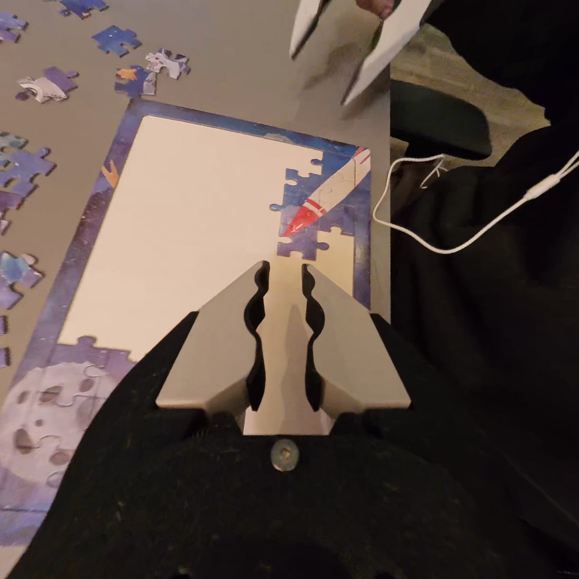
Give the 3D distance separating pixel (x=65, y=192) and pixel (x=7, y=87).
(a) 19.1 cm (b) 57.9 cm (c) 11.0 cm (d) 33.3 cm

(c) 11.0 cm

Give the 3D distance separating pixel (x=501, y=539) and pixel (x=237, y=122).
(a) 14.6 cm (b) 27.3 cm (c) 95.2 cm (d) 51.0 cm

(b) 27.3 cm

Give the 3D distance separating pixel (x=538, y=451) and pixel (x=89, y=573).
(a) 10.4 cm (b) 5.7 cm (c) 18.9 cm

(c) 18.9 cm

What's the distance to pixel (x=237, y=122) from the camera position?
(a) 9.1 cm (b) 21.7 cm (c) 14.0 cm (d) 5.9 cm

(b) 21.7 cm

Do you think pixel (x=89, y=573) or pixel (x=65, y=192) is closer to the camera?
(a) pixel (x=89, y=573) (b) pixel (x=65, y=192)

(a) pixel (x=89, y=573)

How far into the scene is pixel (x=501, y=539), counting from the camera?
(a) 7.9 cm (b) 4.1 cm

(b) 4.1 cm

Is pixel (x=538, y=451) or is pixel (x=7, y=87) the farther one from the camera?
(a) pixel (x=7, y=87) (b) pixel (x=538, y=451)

(a) pixel (x=7, y=87)

